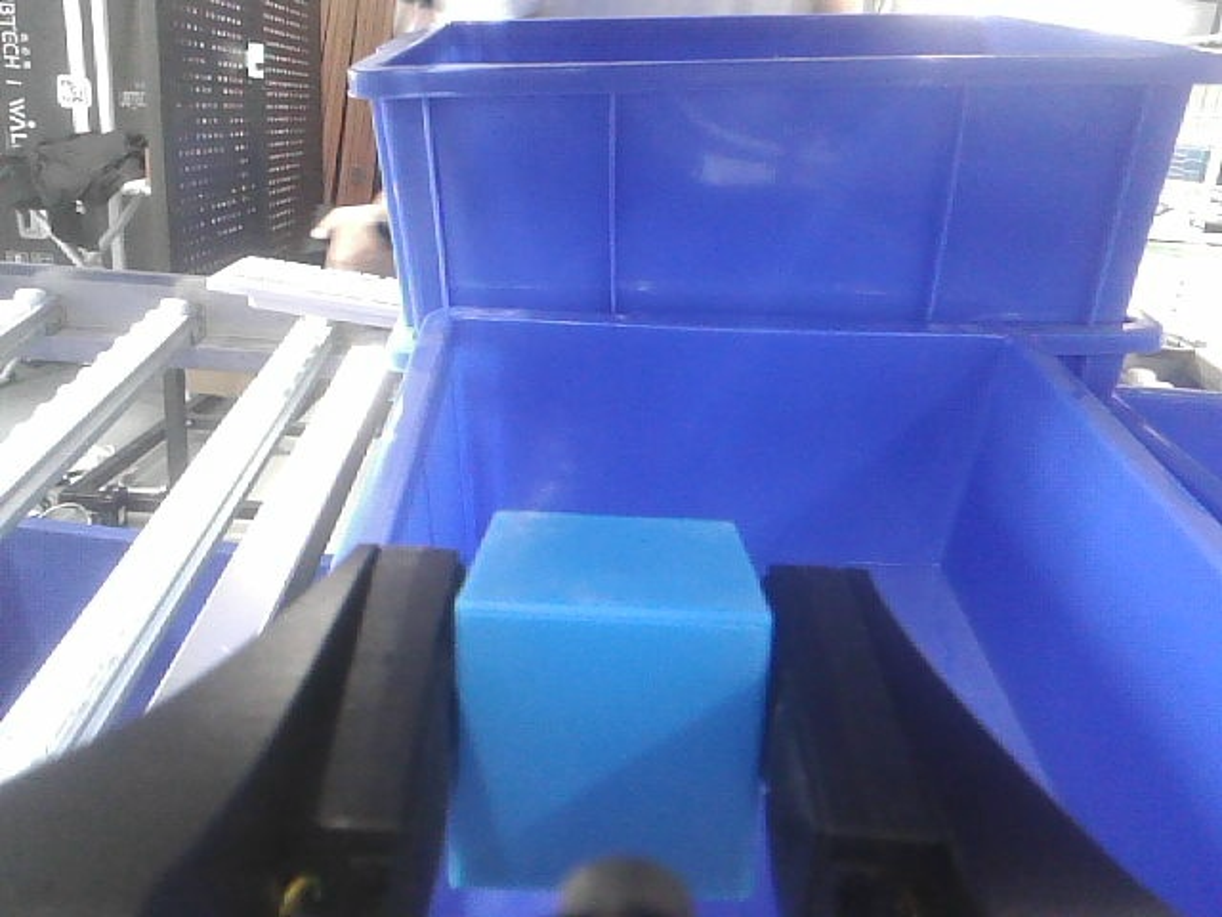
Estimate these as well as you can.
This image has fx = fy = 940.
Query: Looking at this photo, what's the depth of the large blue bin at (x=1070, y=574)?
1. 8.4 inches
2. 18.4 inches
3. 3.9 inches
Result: 2
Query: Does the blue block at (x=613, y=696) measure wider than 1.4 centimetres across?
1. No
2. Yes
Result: 2
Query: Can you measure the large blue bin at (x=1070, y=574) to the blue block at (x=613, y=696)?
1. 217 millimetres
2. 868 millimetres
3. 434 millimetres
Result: 3
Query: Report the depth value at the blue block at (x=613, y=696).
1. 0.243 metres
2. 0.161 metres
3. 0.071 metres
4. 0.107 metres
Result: 4
